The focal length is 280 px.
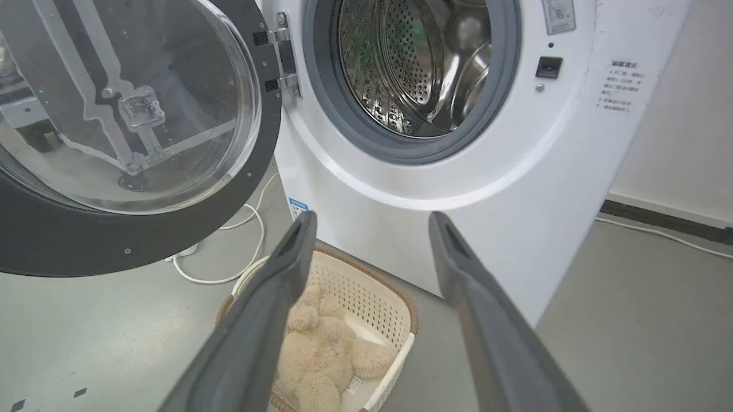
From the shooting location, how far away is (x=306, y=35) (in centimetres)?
45.9

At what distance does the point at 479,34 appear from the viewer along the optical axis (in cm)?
63.5

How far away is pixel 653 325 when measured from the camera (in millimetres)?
530

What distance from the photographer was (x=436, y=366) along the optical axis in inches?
20.04

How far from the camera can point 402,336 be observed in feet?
1.58

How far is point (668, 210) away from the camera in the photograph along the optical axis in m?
0.70

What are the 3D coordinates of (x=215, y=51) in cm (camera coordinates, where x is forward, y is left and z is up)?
(41.6, 22.7, 23.0)

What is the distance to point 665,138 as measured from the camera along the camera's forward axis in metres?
0.64

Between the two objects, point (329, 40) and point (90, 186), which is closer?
point (90, 186)

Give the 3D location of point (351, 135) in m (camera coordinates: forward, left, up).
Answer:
(0.521, 0.025, 0.125)

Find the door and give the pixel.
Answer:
(143, 240)

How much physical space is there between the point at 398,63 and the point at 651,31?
1.998ft

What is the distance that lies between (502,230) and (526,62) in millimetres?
227

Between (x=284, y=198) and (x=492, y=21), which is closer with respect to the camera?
(x=492, y=21)

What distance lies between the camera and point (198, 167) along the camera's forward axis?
0.46 m

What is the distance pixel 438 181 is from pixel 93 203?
48.0 cm

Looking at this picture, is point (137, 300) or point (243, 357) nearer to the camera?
point (243, 357)

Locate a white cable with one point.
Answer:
(263, 230)

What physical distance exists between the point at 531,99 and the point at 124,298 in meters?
0.95
